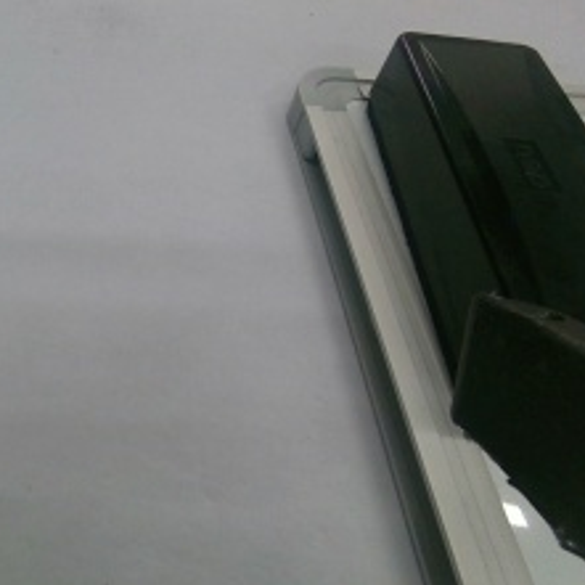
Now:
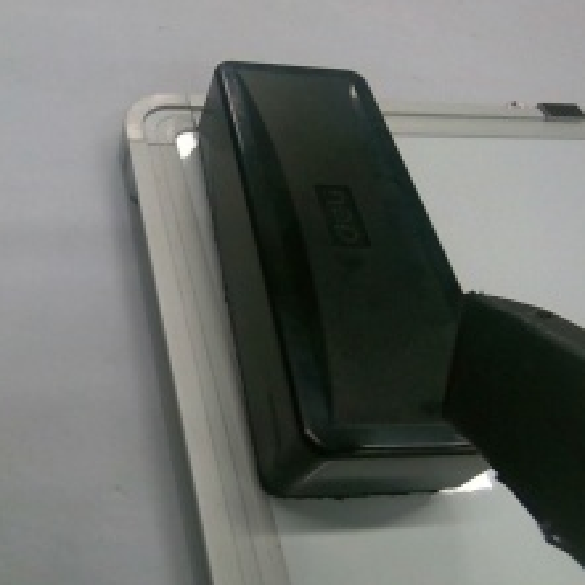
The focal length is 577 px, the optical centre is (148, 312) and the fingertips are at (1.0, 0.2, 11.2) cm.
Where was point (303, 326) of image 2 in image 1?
[510, 251]
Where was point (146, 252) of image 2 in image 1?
[332, 200]
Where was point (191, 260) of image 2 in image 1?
[372, 209]
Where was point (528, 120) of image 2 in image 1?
out of view
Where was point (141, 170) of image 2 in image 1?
[320, 130]
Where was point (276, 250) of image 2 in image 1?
[476, 186]
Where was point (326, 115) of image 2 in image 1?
[506, 81]
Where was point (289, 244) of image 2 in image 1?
[487, 183]
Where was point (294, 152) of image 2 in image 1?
[480, 110]
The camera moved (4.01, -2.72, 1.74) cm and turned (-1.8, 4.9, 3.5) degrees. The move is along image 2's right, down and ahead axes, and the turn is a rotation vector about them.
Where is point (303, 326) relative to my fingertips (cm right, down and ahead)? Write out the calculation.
Same point in image 1: (510, 251)
Lens distortion: small
With the camera's turn undone = (510, 251) rotated by (1.8, -4.9, -3.5) degrees = (441, 216)
Disparity in x = 441 - 303 = 138 px
Pixels from centre = 441 - 148 = 293 px
Depth = (focal length * move right - pixels from centre * move ahead) / disparity = (577 * 4.01 - 293 * 1.74) / 138 = (2313.77 - 509.82) / 138 = 1803.95 / 138 = 13.1 cm
Right of the camera = (x - centre x) * depth / focal length = (303 - 148) * 13.1 / 577 = 3.5 cm
Down from the camera = (y - centre y) * depth / focal length = (326 - 312) * 13.1 / 577 = 0.3 cm
From the fingertips = (right, down, depth) - fingertips = (3.5, 0.3, 13.1) - (1.0, 0.2, 11.2) = (2.5, 0.1, 1.9) cm
Would closing now pinch that exact spot? no
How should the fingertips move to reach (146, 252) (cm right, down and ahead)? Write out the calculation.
Same point in image 1: (332, 200)
Lens distortion: small
With the camera's turn undone = (332, 200) rotated by (1.8, -4.9, -3.5) degrees = (272, 174)
Disparity in x = 272 - 146 = 126 px
Pixels from centre = 272 - 148 = 124 px
Depth = (focal length * move right - pixels from centre * move ahead) / disparity = (577 * 4.01 - 124 * 1.74) / 126 = (2313.77 - 215.76) / 126 = 2098.01 / 126 = 16.7 cm
Right of the camera = (x - centre x) * depth / focal length = (146 - 148) * 16.7 / 577 = -0.1 cm
Down from the camera = (y - centre y) * depth / focal length = (252 - 312) * 16.7 / 577 = -1.7 cm
From the fingertips = (right, down, depth) - fingertips = (-0.1, -1.7, 16.7) - (1.0, 0.2, 11.2) = (-1.1, -1.9, 5.5) cm
Would closing now pinch that exact spot? no
